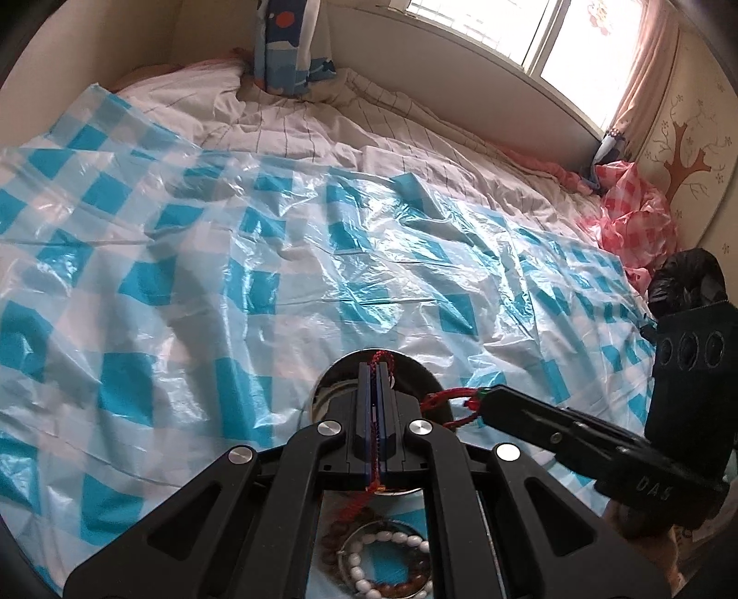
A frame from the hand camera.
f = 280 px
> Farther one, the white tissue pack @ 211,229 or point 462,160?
I can't answer that: there isn't a white tissue pack in the photo.
> Say the depth of point 146,432. Give it in m.
Maybe 0.129 m.
> which is nearer, the checked plastic sheet @ 230,285 or point 362,459
Looks like point 362,459.
